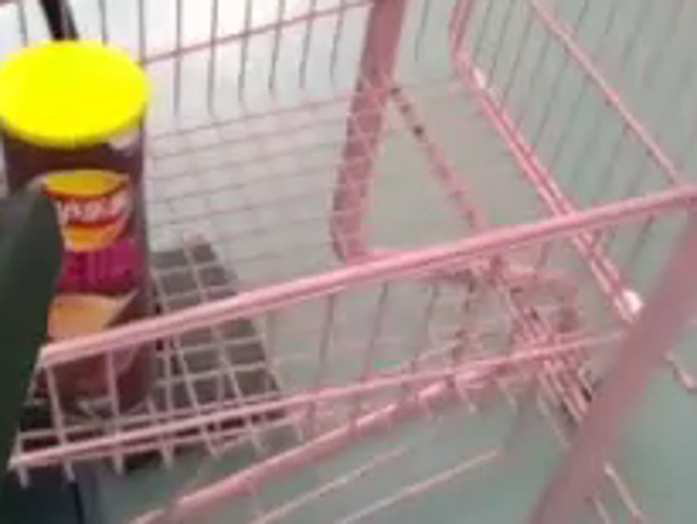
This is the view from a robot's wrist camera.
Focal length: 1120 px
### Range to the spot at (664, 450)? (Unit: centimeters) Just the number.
131.8

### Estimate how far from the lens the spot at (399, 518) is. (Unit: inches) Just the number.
48.4

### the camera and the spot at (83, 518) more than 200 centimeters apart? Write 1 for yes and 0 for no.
0

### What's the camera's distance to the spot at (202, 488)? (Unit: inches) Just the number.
47.2

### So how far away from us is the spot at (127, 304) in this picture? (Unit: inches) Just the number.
22.6

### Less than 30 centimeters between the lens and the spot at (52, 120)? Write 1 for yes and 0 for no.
0

